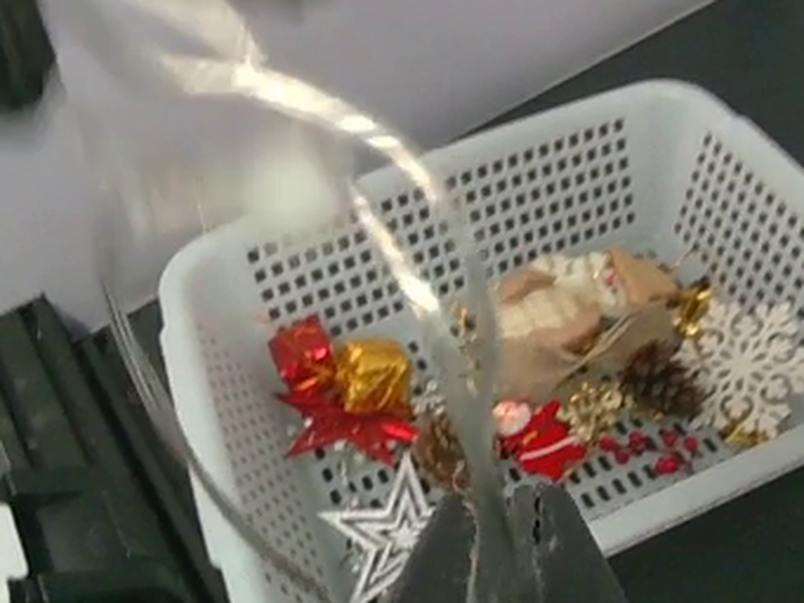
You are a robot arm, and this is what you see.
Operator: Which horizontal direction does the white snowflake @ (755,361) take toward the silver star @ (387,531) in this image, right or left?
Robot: left
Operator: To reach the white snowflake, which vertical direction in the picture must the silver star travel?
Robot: up
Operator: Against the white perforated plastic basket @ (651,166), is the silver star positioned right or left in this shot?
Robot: left
